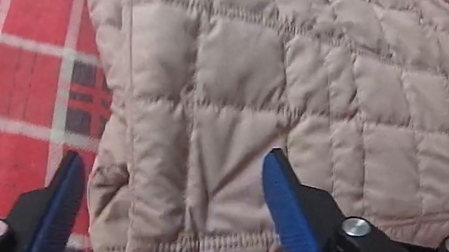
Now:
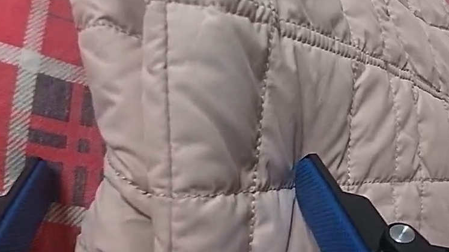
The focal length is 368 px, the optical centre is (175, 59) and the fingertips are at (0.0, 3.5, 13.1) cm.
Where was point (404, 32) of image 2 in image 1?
[343, 13]
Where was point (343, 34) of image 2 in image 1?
[269, 13]
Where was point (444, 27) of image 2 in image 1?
[404, 9]
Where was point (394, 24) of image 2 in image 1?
[333, 8]
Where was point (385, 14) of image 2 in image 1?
[323, 1]
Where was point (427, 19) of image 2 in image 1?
[384, 4]
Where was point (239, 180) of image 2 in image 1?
[178, 95]
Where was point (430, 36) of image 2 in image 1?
[383, 16]
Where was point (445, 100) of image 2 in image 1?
[400, 64]
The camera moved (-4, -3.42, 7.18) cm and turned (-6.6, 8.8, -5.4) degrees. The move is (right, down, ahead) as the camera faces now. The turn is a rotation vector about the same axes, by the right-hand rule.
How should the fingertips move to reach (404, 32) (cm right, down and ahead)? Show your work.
Match in image 1: (343, 13)
Lens distortion: too large to triangulate
Depth by eye ≈ 17.1 cm
Right of the camera ≈ 12.4 cm
Down from the camera ≈ -1.5 cm
From the fingertips = (right, down, depth) - fingertips = (12.4, -1.5, 17.1) - (0.0, 3.5, 13.1) = (12.4, -5.0, 4.0) cm
Between the fingers? no
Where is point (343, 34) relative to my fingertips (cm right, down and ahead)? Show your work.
Match in image 1: (269, 13)
Lens distortion: large, but it has little effect on this depth
Without the rotation = (269, 13) rotated by (6.6, -8.8, 5.4) degrees = (218, -23)
Parallax in x = 218 - 343 = -125 px
Pixels from centre = 218 - 175 = 43 px
Depth = (focal length * move right - pixels from centre * move ahead) / parallax = (368 * (-4) - 43 * 7.18) / (-125) = (-1472 - 308.74) / (-125) = -1780.74 / (-125) = 14.2 cm
Right of the camera ≈ 7.0 cm
Down from the camera ≈ -1.0 cm
From the fingertips = (right, down, depth) - fingertips = (7.0, -1.0, 14.2) - (0.0, 3.5, 13.1) = (7.0, -4.5, 1.1) cm
Between the fingers? no
